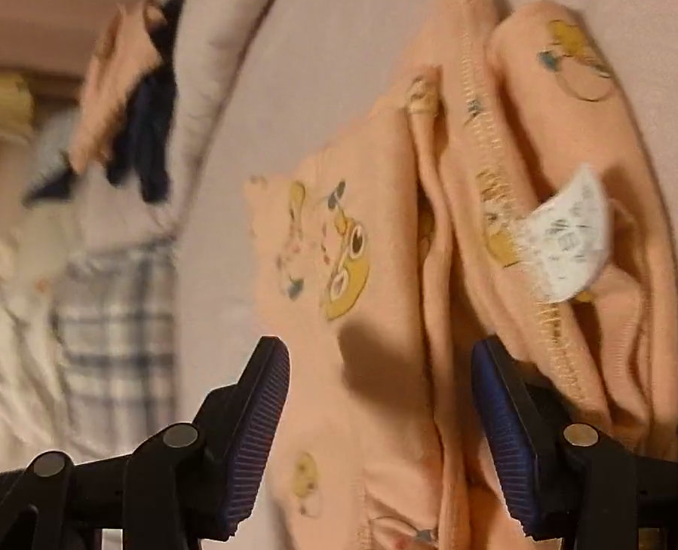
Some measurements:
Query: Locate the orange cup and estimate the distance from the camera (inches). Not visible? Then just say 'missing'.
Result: missing
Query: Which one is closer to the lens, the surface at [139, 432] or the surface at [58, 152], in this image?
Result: The surface at [139, 432].
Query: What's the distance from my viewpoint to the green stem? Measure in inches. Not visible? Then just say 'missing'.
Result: missing
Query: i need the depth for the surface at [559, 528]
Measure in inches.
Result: ~2.6 in.
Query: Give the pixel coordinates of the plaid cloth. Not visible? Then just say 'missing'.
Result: [113, 315]
